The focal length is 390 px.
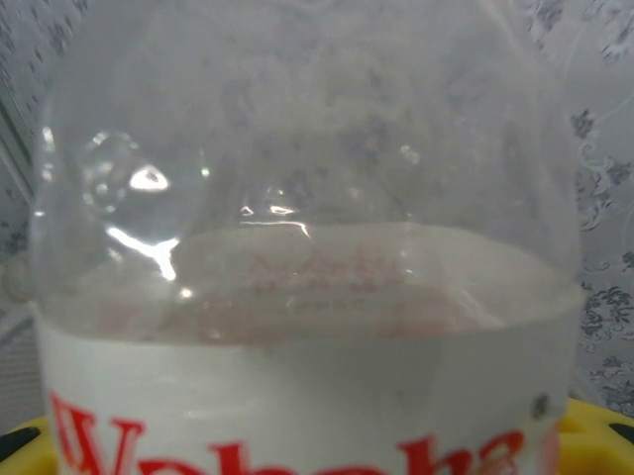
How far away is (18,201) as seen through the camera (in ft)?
2.013

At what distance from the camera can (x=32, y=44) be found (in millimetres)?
423

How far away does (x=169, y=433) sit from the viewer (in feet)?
0.223

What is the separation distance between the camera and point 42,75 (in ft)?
1.475

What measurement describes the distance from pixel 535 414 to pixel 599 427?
0.41 inches

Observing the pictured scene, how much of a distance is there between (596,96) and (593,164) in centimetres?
3.6

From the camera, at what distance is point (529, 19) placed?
0.183 metres

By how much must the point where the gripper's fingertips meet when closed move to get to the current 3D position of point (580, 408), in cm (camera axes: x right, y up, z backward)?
(4.5, 0.6, 2.7)

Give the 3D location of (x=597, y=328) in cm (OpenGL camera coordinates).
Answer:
(18.5, -6.0, -25.3)

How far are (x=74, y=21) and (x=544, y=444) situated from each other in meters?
0.466

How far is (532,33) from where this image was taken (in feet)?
0.606

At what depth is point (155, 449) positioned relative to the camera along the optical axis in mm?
62

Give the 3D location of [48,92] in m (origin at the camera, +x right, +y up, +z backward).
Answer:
(-0.328, 0.177, -0.465)

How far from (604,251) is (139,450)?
0.840ft

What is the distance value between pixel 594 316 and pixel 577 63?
0.526 ft

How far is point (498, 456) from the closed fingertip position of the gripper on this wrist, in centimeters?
4.4

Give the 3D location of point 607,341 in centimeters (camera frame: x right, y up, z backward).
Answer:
(19.3, -6.9, -25.5)

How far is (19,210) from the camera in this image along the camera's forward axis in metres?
0.620

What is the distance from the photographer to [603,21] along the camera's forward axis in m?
0.169

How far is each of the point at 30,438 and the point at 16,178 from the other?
0.691 m
